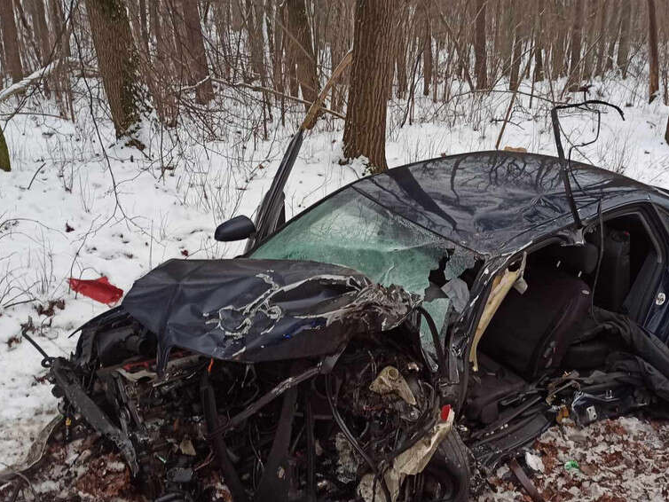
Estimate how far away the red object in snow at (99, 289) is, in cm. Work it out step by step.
Endpoints: (68, 278), (119, 300)
Physical size ≈ 32.9 cm
Apparent size = √((119 − 68)² + (300 − 278)²) = 56 px
Focal length ≈ 640 px
Depth = focal length × physical size / apparent size = 640 × 32.9 / 56 = 376.0 cm
